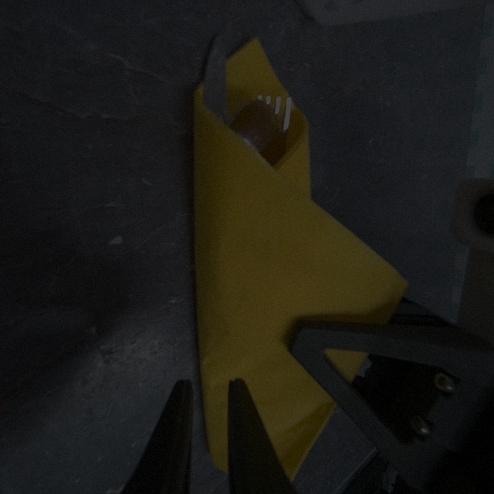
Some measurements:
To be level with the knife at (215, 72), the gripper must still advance nine centimetres.
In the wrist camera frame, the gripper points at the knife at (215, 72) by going up.
